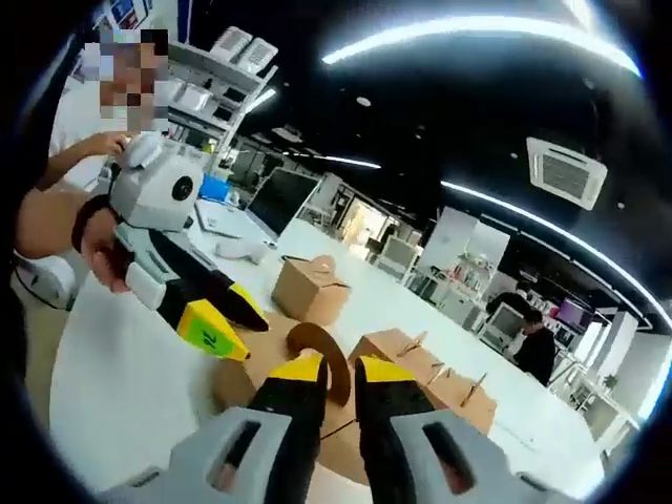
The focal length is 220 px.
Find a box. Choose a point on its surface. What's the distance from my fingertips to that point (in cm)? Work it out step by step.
Where the fingertips would meet: pixel (358, 344), depth ~ 12.8 cm
Box: pixel (309, 293), depth ~ 33.9 cm
Ahead = object depth - fingertip depth = 33.9 - 12.8 = 21.1 cm
Right of the fingertips ~ -6.0 cm
Down from the fingertips ~ 0.7 cm
Straight-line distance = sqrt(ahead**2 + right**2 + down**2) = sqrt(21.1**2 + (-6.0)**2 + 0.7**2) = 21.9 cm
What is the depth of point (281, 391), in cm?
7.1
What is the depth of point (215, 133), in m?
2.000
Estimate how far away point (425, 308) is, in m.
0.907
